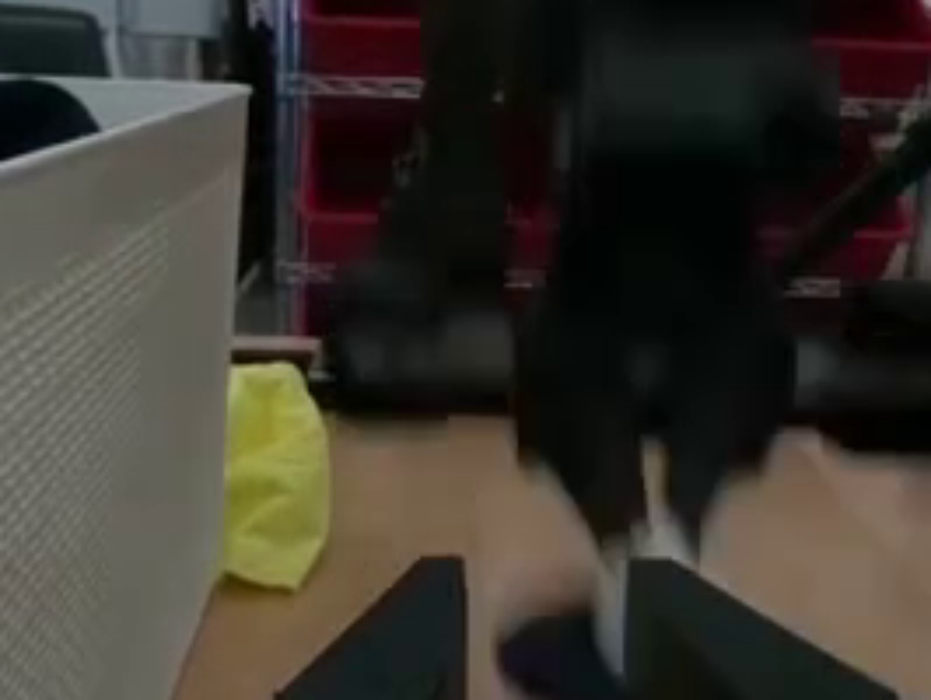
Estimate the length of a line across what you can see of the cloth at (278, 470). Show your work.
Actual size ≈ 11.6 cm
Opposite edges: (278, 365), (278, 586)
Apparent size = 586 - 365 = 221 px
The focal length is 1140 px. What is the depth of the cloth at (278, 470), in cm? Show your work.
Depth = focal length · actual size / apparent size = 1140 · 11.6 / 221 = 59.8 cm
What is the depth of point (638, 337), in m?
0.309
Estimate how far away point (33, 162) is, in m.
0.204
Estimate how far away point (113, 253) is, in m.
0.269
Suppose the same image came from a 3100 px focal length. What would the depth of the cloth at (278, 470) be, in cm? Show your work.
Depth = focal length · actual size / apparent size = 3100 · 11.6 / 221 = 162.7 cm
